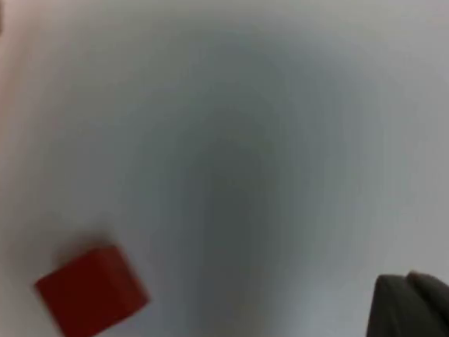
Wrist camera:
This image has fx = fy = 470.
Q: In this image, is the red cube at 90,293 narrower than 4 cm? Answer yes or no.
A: No
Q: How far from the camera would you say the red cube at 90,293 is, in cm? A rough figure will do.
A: Approx. 31 cm
